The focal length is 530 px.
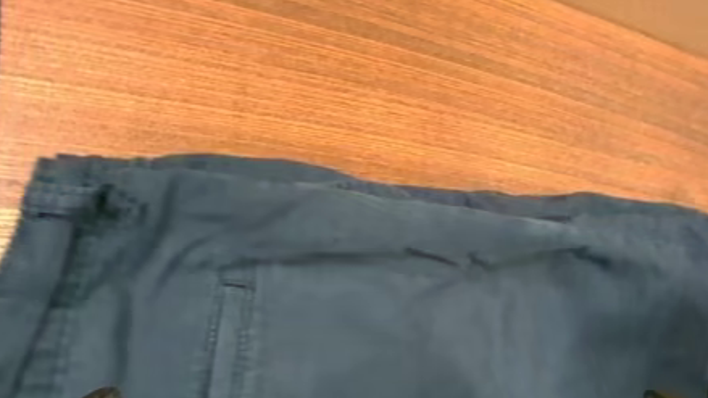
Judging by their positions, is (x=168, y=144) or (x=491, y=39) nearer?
(x=168, y=144)

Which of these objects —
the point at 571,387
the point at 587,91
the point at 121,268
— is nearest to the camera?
the point at 121,268

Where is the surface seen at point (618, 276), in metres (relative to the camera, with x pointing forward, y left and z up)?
(0.337, -0.177, -0.052)

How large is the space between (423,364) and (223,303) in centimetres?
10.9

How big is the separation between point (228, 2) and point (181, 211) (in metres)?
0.137

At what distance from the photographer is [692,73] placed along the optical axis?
468 mm

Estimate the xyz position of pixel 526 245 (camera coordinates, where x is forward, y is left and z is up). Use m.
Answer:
(0.322, -0.108, -0.029)

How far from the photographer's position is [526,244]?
322 mm

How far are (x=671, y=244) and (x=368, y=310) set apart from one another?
240 mm

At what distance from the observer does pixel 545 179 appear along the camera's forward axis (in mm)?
357

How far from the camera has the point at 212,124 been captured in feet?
0.951

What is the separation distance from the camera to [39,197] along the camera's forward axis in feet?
0.810

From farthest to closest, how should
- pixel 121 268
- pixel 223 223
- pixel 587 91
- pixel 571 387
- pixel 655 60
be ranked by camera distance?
1. pixel 655 60
2. pixel 587 91
3. pixel 571 387
4. pixel 223 223
5. pixel 121 268

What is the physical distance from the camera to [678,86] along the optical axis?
45.3 cm

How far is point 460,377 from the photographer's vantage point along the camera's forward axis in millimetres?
279

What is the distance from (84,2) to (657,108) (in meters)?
0.423

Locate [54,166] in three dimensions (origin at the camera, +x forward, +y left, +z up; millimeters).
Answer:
(255, 141, 15)

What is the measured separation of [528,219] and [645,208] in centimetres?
11.7

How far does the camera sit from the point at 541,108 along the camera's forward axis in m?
0.381

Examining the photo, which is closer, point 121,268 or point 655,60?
point 121,268

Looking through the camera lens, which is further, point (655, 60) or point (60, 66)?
point (655, 60)

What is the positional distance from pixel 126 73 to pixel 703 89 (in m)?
0.478

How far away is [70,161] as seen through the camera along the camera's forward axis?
0.846 ft
